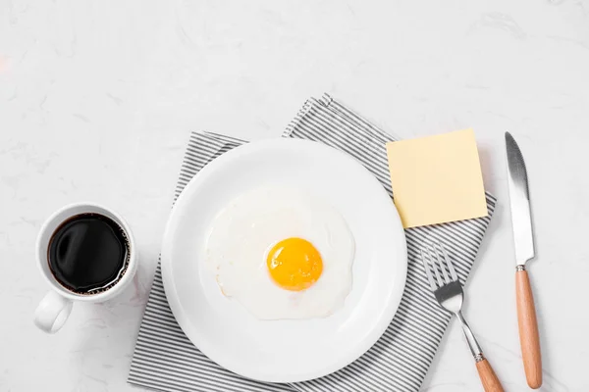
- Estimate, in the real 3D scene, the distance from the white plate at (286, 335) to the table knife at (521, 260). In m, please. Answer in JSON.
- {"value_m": 0.220}
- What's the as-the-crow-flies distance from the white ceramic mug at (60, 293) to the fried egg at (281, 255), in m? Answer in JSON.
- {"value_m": 0.186}
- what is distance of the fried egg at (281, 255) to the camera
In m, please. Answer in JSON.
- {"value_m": 0.786}
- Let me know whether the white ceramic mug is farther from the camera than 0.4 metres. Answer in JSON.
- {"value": true}
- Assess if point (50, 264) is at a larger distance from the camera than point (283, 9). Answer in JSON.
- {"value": false}
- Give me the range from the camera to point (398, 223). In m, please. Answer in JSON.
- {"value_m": 0.792}
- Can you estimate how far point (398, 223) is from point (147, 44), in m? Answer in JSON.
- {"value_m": 0.282}
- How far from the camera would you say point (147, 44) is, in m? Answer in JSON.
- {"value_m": 0.846}
